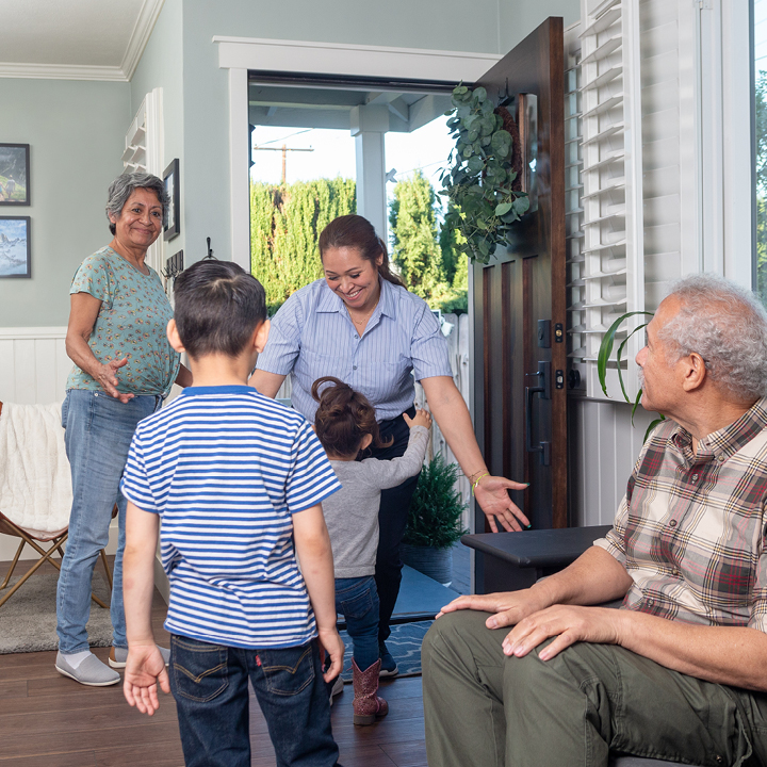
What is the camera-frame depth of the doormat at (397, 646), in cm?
326.2
